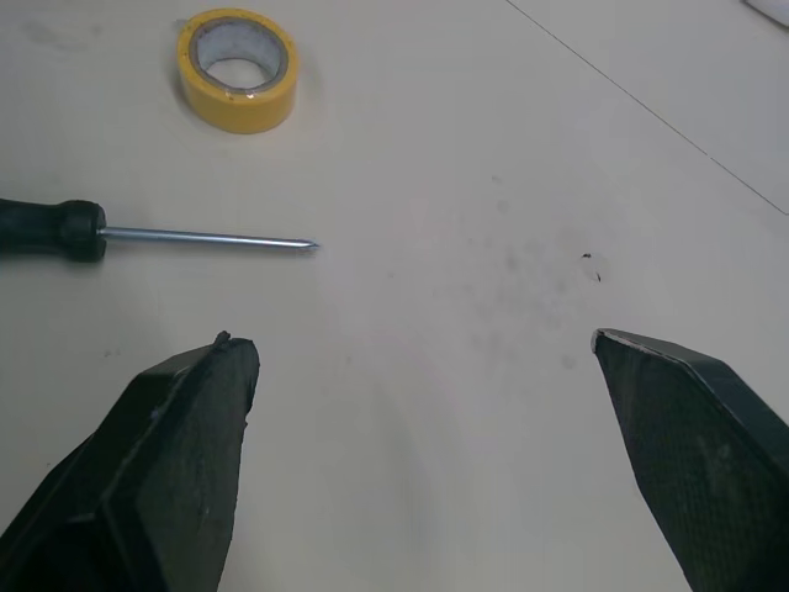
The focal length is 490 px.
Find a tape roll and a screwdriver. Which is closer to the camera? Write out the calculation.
Tape roll: pixel (226, 33), depth ≈ 19.0 cm
Screwdriver: pixel (69, 228), depth ≈ 14.8 cm
Compare the depths: 14.8 < 19.0
Closer: screwdriver
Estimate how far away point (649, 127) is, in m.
0.259
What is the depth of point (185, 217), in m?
0.168
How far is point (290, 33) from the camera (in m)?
0.206
